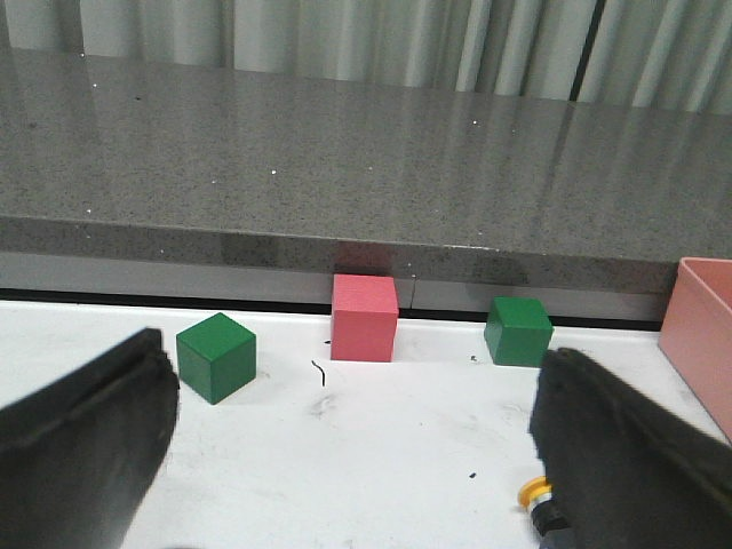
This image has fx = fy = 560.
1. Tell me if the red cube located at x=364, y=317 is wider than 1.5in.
yes
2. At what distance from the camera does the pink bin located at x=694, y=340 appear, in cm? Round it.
54cm
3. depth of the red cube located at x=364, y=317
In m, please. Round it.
0.51m
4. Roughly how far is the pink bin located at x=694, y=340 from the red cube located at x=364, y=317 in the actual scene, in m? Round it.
0.31m
